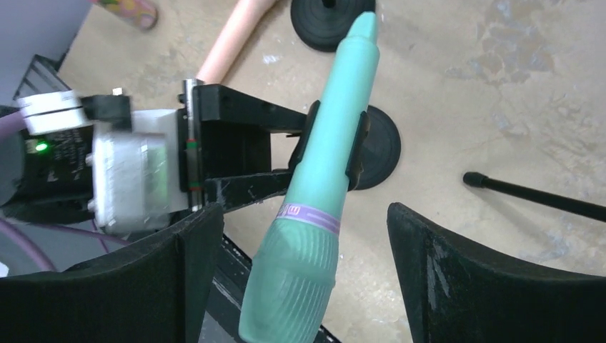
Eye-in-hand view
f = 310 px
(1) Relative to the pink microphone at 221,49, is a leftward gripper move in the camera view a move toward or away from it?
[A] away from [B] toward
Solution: [B] toward
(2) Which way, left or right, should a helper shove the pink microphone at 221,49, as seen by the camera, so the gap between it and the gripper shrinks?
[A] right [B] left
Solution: [A] right
